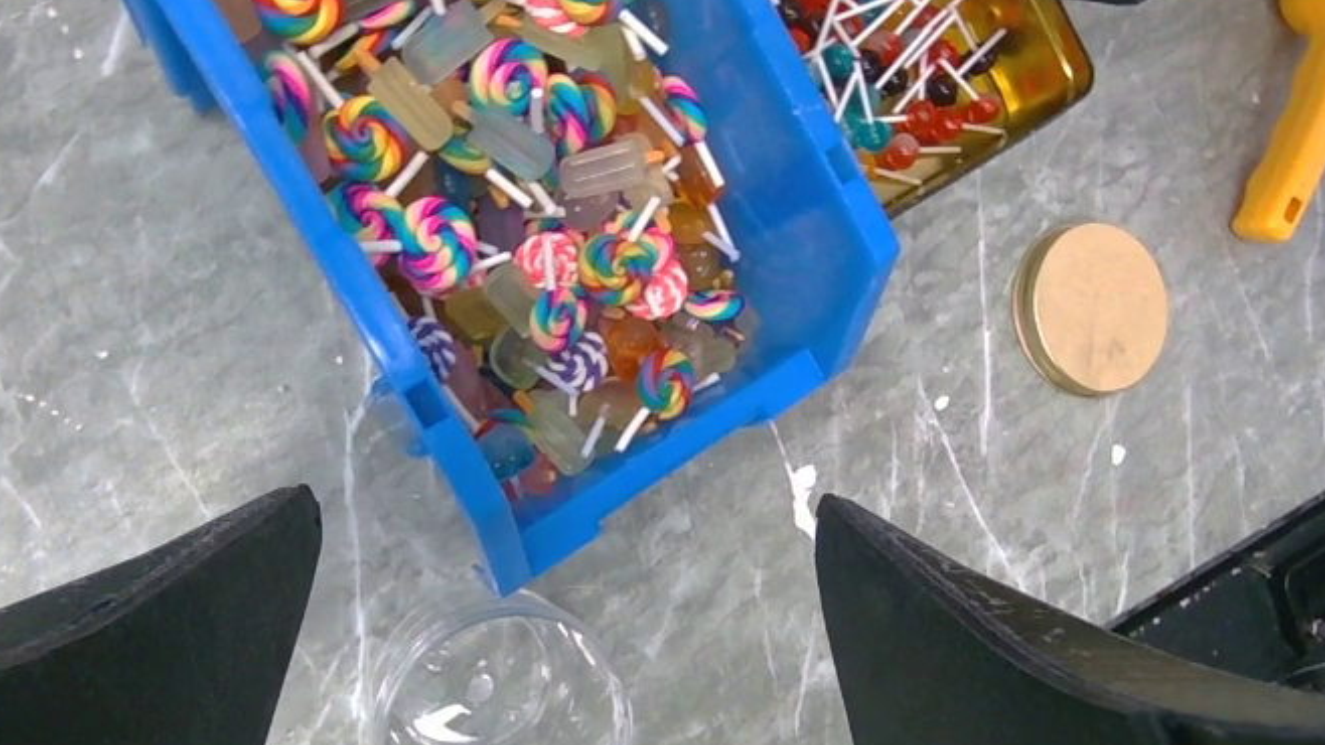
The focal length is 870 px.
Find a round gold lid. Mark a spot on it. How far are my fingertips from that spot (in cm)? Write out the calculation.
Where the fingertips would meet: pixel (562, 512), depth ≈ 14.9 cm
Round gold lid: pixel (1088, 282), depth ≈ 41.2 cm
Forward = object depth − fingertip depth = 41.2 − 14.9 = 26.3 cm
Right of the fingertips ≈ 24.0 cm
Down from the fingertips ≈ -7.8 cm
Straight-line distance = √(forward² + right² + down²) = √(26.3² + 24.0² + (-7.8)²) = 36.4 cm
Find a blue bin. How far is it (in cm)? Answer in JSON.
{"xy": [816, 242], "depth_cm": 27.8}
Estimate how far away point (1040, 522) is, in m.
0.410
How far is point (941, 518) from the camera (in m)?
0.394
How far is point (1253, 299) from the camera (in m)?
0.458
